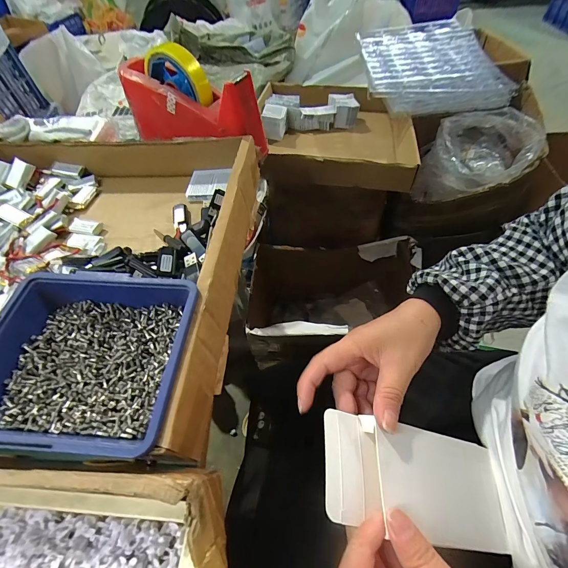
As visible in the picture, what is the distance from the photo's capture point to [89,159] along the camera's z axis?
1.336 ft

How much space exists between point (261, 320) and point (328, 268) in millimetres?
312

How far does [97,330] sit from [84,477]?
0.112 m

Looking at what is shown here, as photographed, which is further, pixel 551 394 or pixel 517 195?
pixel 517 195

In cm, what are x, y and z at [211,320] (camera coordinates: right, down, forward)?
(-5.7, 2.9, 24.0)

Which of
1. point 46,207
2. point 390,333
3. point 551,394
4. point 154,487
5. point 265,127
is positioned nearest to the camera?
point 154,487

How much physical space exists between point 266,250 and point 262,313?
0.881 ft

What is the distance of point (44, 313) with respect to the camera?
245 mm

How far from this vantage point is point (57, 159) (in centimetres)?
41.1

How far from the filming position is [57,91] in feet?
4.990

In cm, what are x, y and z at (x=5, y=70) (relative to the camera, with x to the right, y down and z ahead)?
(-111.5, -85.5, 122.3)

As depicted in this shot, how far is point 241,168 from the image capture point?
333 millimetres

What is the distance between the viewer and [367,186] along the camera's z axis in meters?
0.607

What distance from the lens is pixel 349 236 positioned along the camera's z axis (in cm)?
87.3

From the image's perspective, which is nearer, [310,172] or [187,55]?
[187,55]

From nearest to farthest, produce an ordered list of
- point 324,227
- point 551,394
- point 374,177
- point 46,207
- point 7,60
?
1. point 551,394
2. point 46,207
3. point 374,177
4. point 324,227
5. point 7,60

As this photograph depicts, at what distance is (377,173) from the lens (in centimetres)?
57.7

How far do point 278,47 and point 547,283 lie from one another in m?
1.280

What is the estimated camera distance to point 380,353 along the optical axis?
0.810 feet

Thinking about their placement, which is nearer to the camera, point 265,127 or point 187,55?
point 187,55

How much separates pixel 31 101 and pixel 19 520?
1.747m

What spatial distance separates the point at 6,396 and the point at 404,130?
0.816 meters

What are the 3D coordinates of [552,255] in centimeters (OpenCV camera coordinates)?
(24.6, -2.7, 28.0)
